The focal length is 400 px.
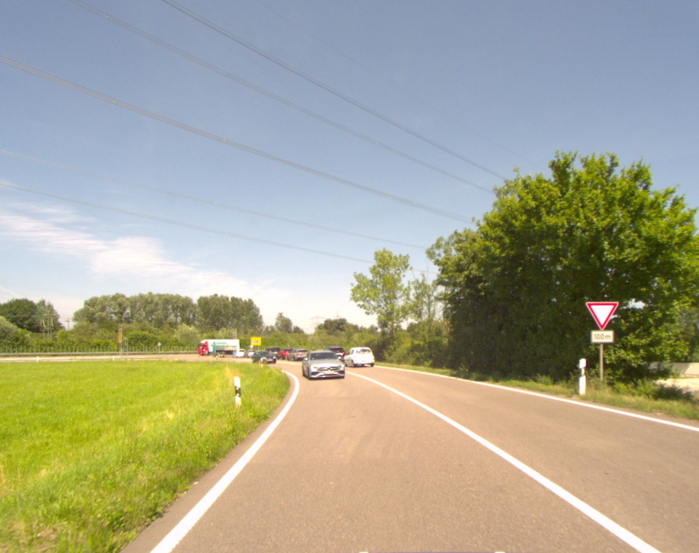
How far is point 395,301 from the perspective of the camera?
38024 mm

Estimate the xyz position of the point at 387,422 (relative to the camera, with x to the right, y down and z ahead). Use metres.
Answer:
(0.87, 3.20, 8.49)

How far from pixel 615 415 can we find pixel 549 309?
24.1 feet

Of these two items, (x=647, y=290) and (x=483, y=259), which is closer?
(x=647, y=290)

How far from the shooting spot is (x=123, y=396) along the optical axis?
70.6 ft

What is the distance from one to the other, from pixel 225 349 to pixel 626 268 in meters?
75.8

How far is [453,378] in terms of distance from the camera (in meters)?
18.1

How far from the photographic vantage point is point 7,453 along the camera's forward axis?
1041 cm

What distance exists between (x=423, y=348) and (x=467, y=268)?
11.2 meters

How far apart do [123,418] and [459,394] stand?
12605 mm

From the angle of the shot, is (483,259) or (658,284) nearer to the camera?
(658,284)

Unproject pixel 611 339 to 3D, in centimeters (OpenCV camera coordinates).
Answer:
(691, 164, 1023)

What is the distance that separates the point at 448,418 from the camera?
8.55 metres

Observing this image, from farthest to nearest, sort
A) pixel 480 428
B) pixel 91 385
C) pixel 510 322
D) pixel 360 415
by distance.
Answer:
pixel 91 385
pixel 510 322
pixel 360 415
pixel 480 428

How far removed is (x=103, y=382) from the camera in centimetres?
2936

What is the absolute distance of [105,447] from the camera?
1076 cm

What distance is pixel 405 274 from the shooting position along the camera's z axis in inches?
1522

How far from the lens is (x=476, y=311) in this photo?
69.8 ft

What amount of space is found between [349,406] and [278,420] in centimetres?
237

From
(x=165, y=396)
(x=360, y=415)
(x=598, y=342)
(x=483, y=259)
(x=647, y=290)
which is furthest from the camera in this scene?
(x=165, y=396)

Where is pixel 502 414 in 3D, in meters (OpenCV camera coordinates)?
(3.55, 3.13, 8.74)

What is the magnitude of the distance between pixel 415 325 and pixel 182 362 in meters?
38.1

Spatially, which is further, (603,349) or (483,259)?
(483,259)
